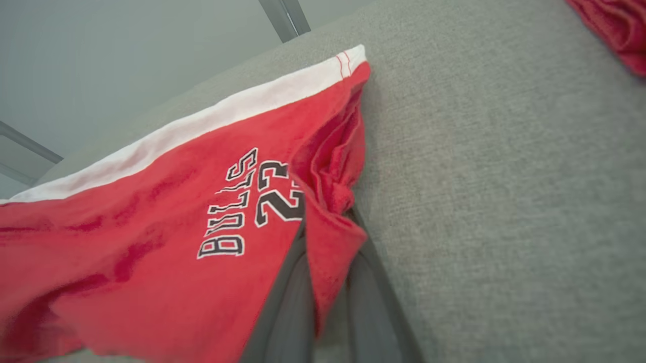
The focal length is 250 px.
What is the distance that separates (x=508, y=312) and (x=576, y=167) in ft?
0.193

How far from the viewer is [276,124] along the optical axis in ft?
0.482

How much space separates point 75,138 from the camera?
0.819 meters

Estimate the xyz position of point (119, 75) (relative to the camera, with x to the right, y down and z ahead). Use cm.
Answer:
(-53.6, -28.0, 63.0)

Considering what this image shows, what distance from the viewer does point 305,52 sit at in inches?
8.69

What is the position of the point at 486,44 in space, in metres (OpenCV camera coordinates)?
(0.092, -0.079, 0.139)

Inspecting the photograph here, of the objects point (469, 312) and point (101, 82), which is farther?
point (101, 82)

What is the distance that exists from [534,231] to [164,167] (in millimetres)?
192

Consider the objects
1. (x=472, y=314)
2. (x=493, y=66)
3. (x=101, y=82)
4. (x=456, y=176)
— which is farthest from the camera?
(x=101, y=82)

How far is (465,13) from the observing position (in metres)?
0.164

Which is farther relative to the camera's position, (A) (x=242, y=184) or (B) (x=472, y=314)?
(A) (x=242, y=184)

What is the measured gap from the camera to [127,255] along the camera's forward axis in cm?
13.1

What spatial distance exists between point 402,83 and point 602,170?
0.097 metres

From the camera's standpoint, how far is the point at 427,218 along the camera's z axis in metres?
0.099

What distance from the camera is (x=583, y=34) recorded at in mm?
117

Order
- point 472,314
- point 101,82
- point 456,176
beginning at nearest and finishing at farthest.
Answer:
point 472,314 → point 456,176 → point 101,82

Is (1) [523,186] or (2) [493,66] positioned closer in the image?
(1) [523,186]

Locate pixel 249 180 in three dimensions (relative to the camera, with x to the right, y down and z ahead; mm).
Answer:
(-39, -1, 131)

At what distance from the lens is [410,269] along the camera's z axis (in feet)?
0.303

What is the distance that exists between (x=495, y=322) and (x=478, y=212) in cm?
3.7

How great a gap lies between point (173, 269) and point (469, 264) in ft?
0.421

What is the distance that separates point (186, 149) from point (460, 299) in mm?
164

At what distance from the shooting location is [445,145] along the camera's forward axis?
0.113 metres
